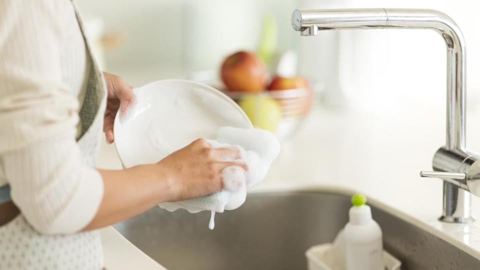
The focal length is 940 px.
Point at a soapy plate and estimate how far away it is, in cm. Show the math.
Location: (172, 119)
Edge pixels: (114, 137), (232, 100)
Apparent size = sqrt((232 - 114)**2 + (137 - 100)**2) = 124 px
Physical size ~ 16.3 cm
Depth = focal length * physical size / apparent size = 940 * 16.3 / 124 = 123.6 cm
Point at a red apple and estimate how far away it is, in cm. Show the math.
Location: (244, 72)
Edge pixels: (222, 64), (265, 80)
Apparent size = sqrt((265 - 222)**2 + (80 - 64)**2) = 46 px
Physical size ~ 8.9 cm
Depth = focal length * physical size / apparent size = 940 * 8.9 / 46 = 181.9 cm
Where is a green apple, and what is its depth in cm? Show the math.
Location: (262, 111)
Edge pixels: (243, 97), (278, 123)
Apparent size = sqrt((278 - 243)**2 + (123 - 97)**2) = 44 px
Physical size ~ 8.0 cm
Depth = focal length * physical size / apparent size = 940 * 8.0 / 44 = 170.9 cm
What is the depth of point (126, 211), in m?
0.995
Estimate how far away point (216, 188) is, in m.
1.073
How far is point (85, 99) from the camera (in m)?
1.052
